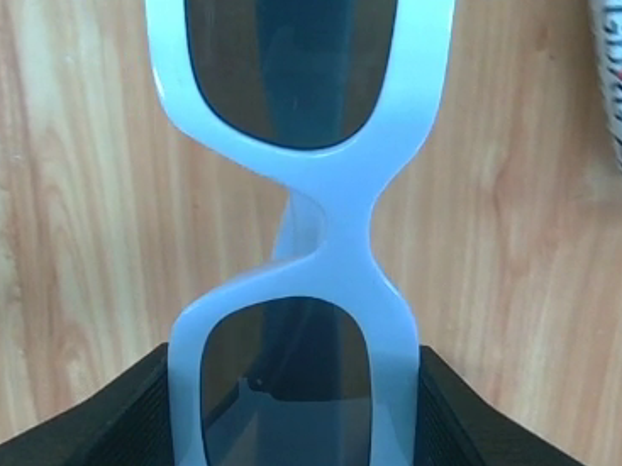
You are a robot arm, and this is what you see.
Of pixel (x=509, y=326) and pixel (x=366, y=263), which sits deeper in the scene?
Answer: Pixel (x=509, y=326)
depth from camera for pixel (x=356, y=112)
(Unit: inches)
Answer: About 4.6 in
i need the depth for pixel (x=414, y=404)
(Unit: inches)
Answer: About 5.1 in
Work out whether pixel (x=522, y=143) or pixel (x=173, y=90) is the more distant one.
Answer: Pixel (x=522, y=143)
Distance between pixel (x=366, y=263) and pixel (x=217, y=280) please
(Unit: inches)
Answer: About 6.7 in
